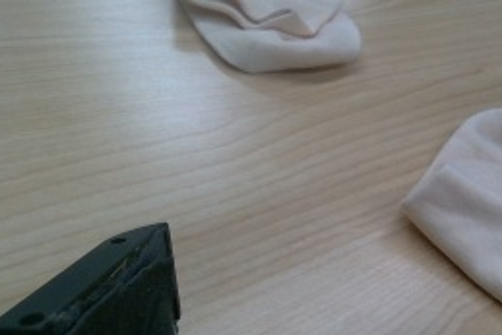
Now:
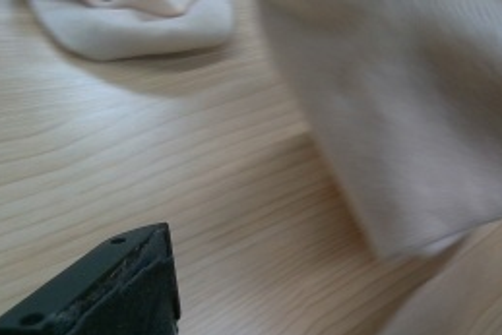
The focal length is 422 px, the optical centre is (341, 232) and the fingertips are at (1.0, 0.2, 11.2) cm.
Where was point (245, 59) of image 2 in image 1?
[369, 74]
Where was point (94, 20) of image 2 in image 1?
[250, 39]
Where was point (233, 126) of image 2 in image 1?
[363, 132]
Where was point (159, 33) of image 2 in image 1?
[305, 51]
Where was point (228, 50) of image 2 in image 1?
[356, 66]
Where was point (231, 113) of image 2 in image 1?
[361, 120]
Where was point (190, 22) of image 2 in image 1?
[329, 41]
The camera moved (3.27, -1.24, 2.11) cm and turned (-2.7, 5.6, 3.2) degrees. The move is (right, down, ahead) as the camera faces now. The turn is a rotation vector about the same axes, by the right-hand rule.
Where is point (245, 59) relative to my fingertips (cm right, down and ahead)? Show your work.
In image 1: (369, 74)
Lens distortion: small
Without the rotation = (369, 74) rotated by (2.7, -5.6, -3.2) degrees = (318, 51)
Parallax in x = 318 − 245 = 73 px
Pixels from centre = 318 − 341 = -23 px
Depth = (focal length × move right − pixels from centre × move ahead) / parallax = (422 × 3.27 − (-23) × 2.11) / 73 = (1379.94 − (-48.53)) / 73 = 1428.47 / 73 = 19.6 cm
Right of the camera = (x − centre x) × depth / focal length = (245 − 341) × 19.6 / 422 = -4.5 cm
Down from the camera = (y − centre y) × depth / focal length = (59 − 232) × 19.6 / 422 = -8.0 cm
From the fingertips = (right, down, depth) − fingertips = (-4.5, -8.0, 19.6) − (1.0, 0.2, 11.2) = (-5.5, -8.2, 8.4) cm
Would the fingertips close on that exact spot? no
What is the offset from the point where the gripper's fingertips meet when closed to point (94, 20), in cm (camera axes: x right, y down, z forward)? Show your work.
In image 1: (250, 39)
Lens distortion: small
Without the rotation = (250, 39) rotated by (2.7, -5.6, -3.2) degrees = (191, 15)
Parallax in x = 191 − 94 = 97 px
Pixels from centre = 191 − 341 = -150 px
Depth = (focal length × move right − pixels from centre × move ahead) / parallax = (422 × 3.27 − (-150) × 2.11) / 97 = (1379.94 − (-316.5)) / 97 = 1696.44 / 97 = 17.5 cm
Right of the camera ≈ -10.4 cm
Down from the camera ≈ -8.9 cm
From the fingertips = (right, down, depth) − fingertips = (-10.4, -8.9, 17.5) − (1.0, 0.2, 11.2) = (-11.4, -9.1, 6.3) cm
Would the fingertips close on that exact spot? no
